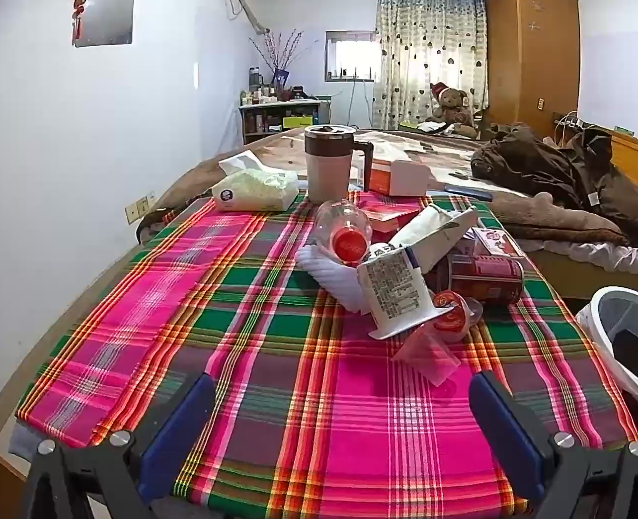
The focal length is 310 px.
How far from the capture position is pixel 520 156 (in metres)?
0.853

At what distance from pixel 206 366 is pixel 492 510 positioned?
0.758 ft

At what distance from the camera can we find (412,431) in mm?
170

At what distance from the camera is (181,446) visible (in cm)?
7.3

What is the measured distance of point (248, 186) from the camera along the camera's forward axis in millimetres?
496

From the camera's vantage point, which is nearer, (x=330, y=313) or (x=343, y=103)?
(x=330, y=313)

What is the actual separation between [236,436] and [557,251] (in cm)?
85.4

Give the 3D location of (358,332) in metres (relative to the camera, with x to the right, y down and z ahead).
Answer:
(0.035, 0.063, 0.260)

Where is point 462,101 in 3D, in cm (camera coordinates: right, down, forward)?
(122.0, -142.2, 222.2)

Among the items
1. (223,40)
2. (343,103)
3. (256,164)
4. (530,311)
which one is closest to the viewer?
(530,311)

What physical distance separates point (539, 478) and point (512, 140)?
3.745ft

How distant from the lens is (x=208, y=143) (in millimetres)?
1973

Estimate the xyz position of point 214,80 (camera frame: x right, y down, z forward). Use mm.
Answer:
(-777, -1319, 1880)

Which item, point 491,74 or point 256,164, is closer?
point 256,164

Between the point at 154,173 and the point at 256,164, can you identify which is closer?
the point at 256,164

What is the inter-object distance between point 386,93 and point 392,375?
2755mm

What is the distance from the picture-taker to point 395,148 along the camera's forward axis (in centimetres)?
137.5

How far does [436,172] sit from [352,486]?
3.498 feet

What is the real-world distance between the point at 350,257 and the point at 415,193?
13.77 inches

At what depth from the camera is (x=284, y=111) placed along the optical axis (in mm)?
2469

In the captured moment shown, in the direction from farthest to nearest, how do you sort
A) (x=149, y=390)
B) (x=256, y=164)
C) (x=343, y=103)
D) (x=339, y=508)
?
1. (x=343, y=103)
2. (x=256, y=164)
3. (x=149, y=390)
4. (x=339, y=508)

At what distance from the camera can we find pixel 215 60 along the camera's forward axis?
1.820m

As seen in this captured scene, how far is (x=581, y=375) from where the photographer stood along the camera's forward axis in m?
0.183
